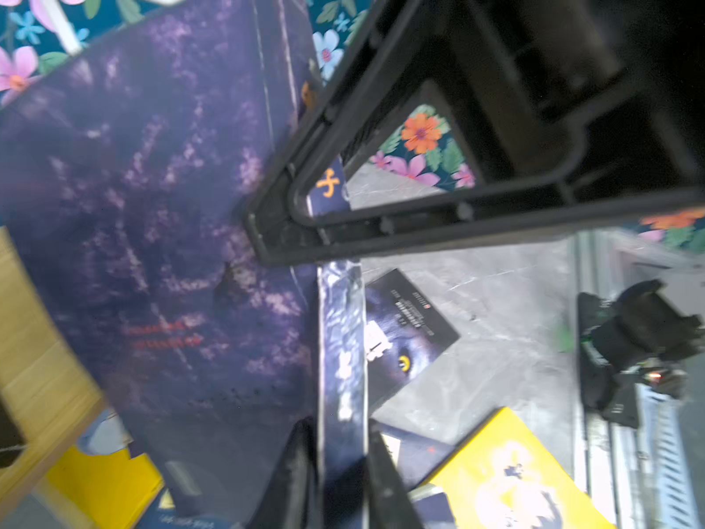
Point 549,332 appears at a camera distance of 51 centimeters.
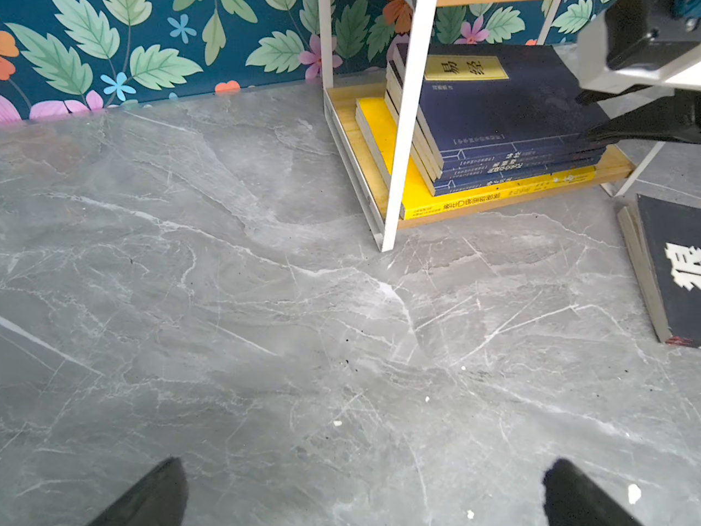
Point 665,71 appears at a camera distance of 20 centimeters.
